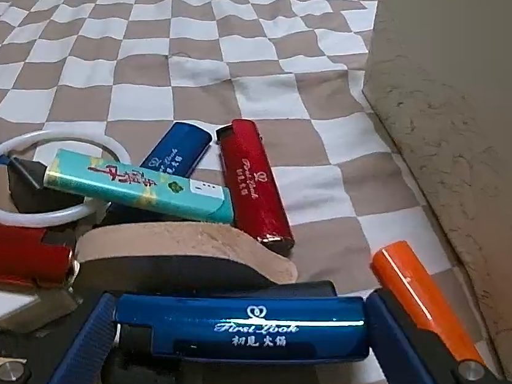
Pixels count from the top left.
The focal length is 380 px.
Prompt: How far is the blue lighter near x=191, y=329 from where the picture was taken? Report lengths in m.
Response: 0.107 metres.

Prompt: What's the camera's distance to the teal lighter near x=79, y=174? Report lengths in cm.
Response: 14.0 centimetres.

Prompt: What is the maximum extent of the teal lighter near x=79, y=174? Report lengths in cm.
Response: 8.0 centimetres.

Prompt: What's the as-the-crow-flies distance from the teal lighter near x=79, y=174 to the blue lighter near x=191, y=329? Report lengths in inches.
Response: 3.0 inches.

